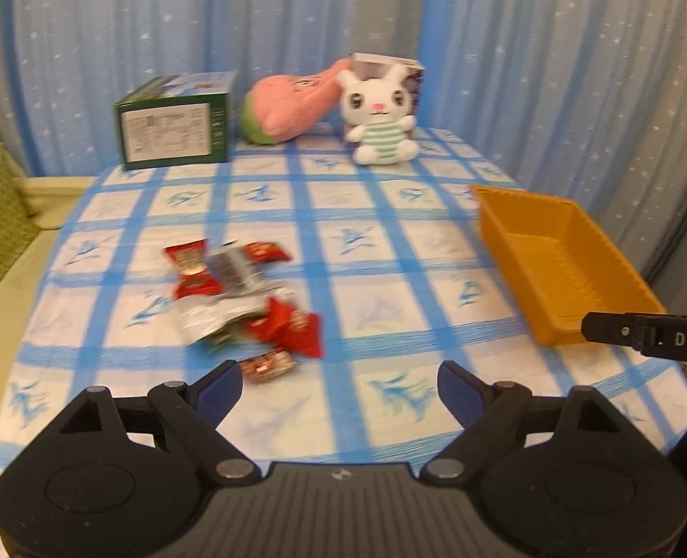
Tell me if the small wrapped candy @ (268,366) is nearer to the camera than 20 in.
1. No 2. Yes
2
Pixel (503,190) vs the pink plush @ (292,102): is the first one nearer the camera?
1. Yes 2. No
1
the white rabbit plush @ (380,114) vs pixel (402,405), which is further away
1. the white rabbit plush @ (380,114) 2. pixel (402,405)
1
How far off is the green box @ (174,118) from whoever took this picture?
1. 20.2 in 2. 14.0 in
1
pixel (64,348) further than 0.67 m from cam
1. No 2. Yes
1
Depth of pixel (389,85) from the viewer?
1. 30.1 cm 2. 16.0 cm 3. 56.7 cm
3
